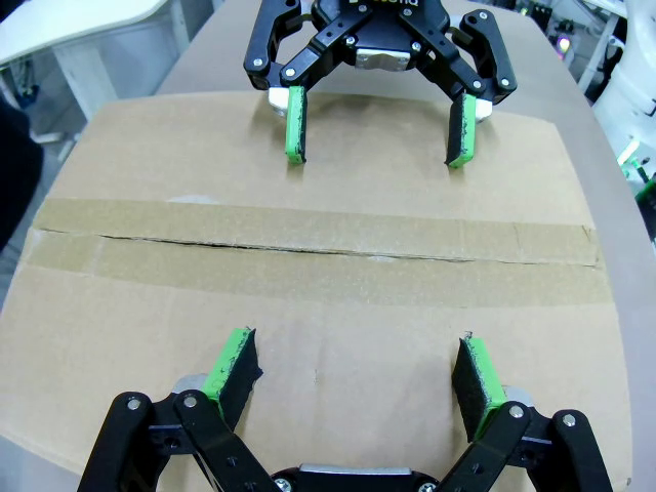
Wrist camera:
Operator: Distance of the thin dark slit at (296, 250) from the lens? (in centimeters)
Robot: 18.4 centimeters
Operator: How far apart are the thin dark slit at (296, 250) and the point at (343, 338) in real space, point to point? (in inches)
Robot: 2.0 inches
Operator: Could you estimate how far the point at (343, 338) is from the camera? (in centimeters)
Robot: 16.3 centimeters
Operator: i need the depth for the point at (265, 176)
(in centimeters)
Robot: 20.6 centimeters
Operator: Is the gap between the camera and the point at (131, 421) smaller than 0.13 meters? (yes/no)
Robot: yes
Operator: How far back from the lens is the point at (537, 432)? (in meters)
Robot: 0.091 meters
